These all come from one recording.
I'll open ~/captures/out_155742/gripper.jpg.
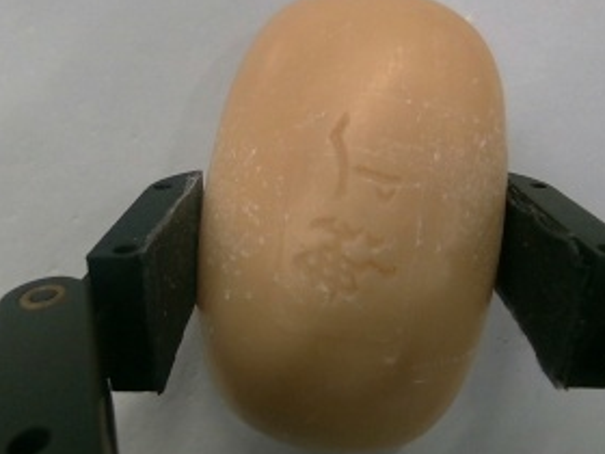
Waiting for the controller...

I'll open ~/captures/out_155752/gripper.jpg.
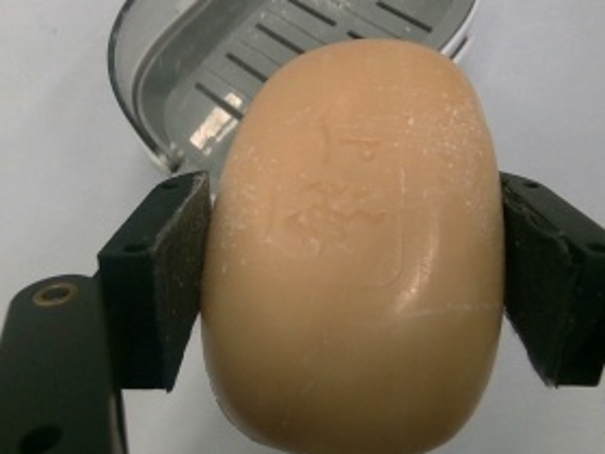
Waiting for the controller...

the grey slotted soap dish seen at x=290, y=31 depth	16.3 centimeters
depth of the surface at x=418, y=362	7.6 centimeters
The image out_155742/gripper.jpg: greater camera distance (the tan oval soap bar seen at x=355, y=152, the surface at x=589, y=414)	The surface at x=589, y=414
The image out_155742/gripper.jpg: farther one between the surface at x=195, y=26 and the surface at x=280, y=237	The surface at x=195, y=26
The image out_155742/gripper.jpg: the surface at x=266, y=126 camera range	8.3 centimeters
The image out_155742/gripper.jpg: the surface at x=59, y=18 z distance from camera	11.6 centimeters
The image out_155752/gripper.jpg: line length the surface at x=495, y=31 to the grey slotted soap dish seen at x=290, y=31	10.4 centimeters
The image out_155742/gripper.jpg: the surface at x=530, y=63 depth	11.1 centimeters
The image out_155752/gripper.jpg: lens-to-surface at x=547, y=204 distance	8.7 centimeters
